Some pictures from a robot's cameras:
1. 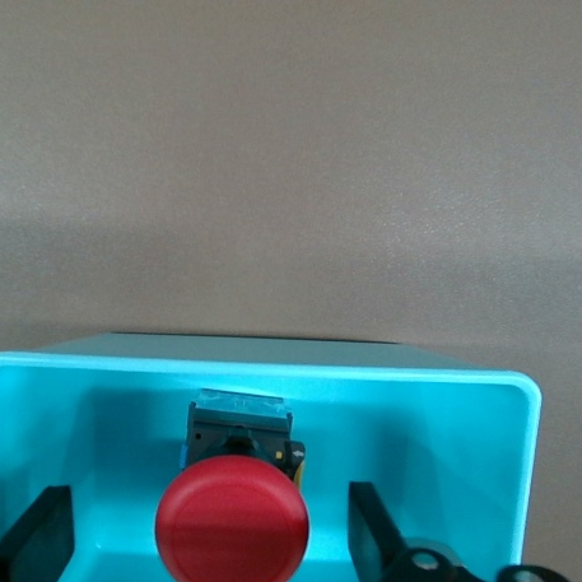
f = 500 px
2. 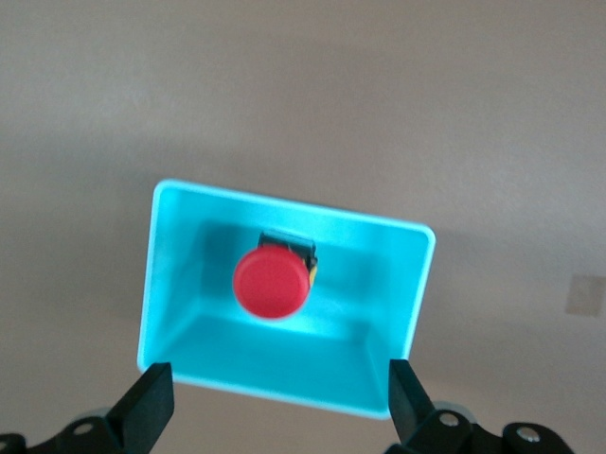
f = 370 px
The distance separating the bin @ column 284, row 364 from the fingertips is 3 inches.
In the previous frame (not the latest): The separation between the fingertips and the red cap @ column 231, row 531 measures 2 inches.
